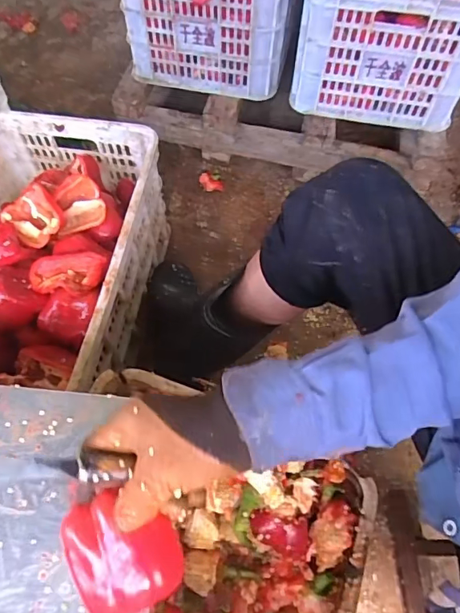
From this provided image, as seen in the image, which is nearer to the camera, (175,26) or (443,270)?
(443,270)

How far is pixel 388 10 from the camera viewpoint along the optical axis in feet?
2.593

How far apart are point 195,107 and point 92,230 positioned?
0.532 meters

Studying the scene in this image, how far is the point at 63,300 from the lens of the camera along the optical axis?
2.333ft

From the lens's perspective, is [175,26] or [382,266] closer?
[382,266]

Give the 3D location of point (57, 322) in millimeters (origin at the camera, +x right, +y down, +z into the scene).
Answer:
(-260, 22, 707)

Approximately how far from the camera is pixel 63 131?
84.1 cm

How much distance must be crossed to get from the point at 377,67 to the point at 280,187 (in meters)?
0.335

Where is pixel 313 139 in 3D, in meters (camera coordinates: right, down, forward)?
(0.183, -0.369, 1.010)

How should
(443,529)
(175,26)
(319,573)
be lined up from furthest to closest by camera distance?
(175,26) → (319,573) → (443,529)

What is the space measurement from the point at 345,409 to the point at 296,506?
0.192 metres

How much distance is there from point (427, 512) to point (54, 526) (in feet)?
1.160

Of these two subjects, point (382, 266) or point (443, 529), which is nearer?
point (443, 529)

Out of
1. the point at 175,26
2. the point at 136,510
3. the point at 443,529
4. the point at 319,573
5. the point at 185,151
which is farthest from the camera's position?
the point at 185,151

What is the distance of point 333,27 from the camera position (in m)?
0.839

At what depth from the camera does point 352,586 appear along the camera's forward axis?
52.9cm

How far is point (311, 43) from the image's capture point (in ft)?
2.833

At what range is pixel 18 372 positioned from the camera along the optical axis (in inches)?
27.95

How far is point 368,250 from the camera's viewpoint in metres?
0.556

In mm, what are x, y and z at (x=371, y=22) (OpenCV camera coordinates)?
(255, -513, 812)

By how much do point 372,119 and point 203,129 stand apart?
380 millimetres

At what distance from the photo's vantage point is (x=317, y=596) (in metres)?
0.544

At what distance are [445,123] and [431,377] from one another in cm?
80.6
